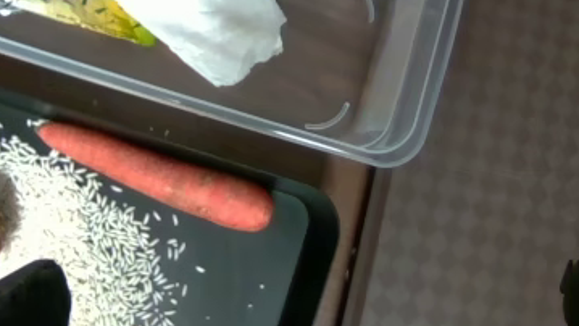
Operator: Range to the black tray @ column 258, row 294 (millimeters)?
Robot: about 307 mm
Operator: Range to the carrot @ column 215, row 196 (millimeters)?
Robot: about 284 mm
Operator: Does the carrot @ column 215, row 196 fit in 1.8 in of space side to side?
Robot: yes
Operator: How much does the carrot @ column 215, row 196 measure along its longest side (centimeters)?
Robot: about 13.3 cm
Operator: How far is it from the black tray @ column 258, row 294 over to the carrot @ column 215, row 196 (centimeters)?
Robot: about 6.9 cm
